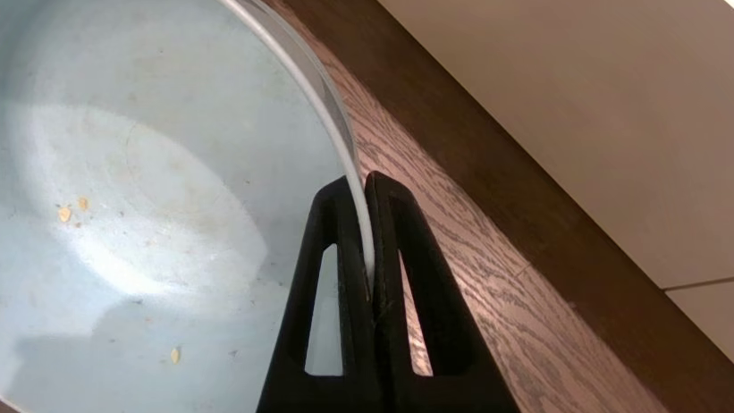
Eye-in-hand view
How far off is the dish at x=81, y=188 from whoever took this picture? Reply in plain English.
Answer: The dish at x=81, y=188 appears at a camera distance of 155 millimetres.
The surface at x=712, y=57 is it farther from camera than the surface at x=556, y=197?
Answer: no
Work out whether the surface at x=639, y=352 or the surface at x=18, y=71 is the more distant one. Reply in plain English.
Answer: Ranking the surface at x=639, y=352 and the surface at x=18, y=71 by depth, the farther comes out as the surface at x=639, y=352.
Give me the range from the camera to the surface at x=548, y=388. Reply in plain English.
Answer: The surface at x=548, y=388 lies at roughly 694 millimetres from the camera.
camera to the surface at x=579, y=0 longer than camera to the surface at x=43, y=300?
Answer: yes
